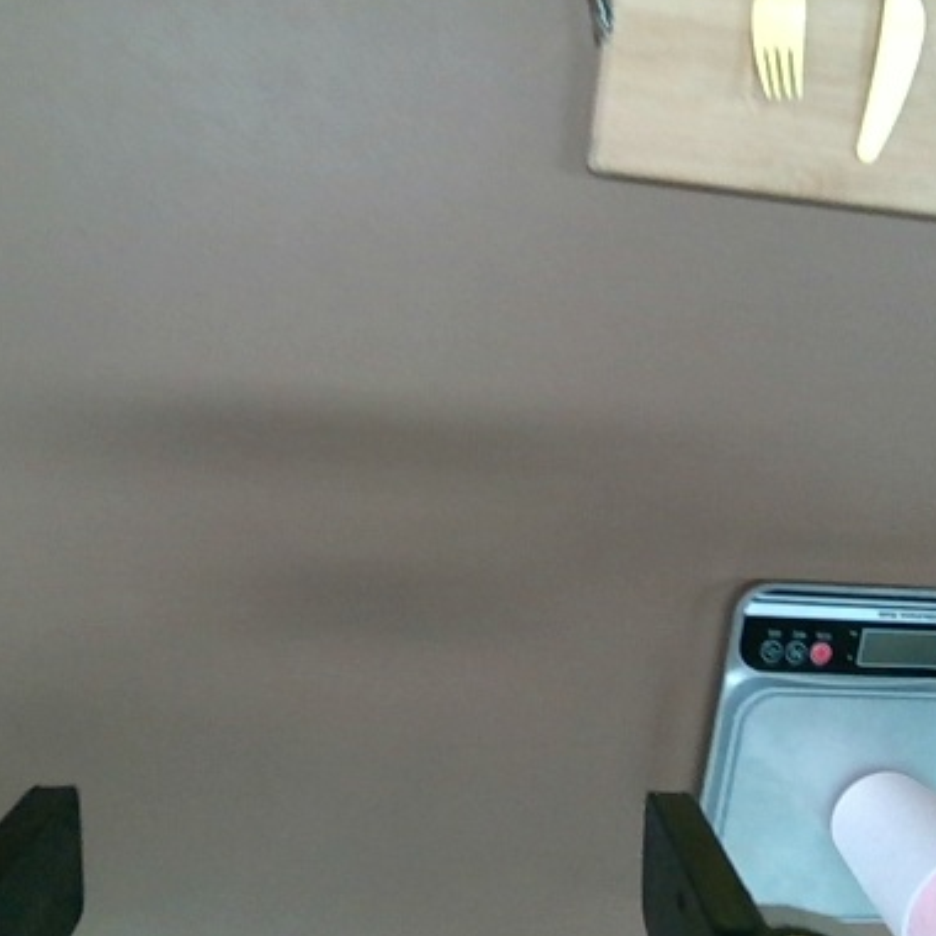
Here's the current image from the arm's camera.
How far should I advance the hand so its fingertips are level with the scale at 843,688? around 34.1 cm
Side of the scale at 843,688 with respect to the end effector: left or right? right
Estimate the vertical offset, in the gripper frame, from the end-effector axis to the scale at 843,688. down 9.6 cm
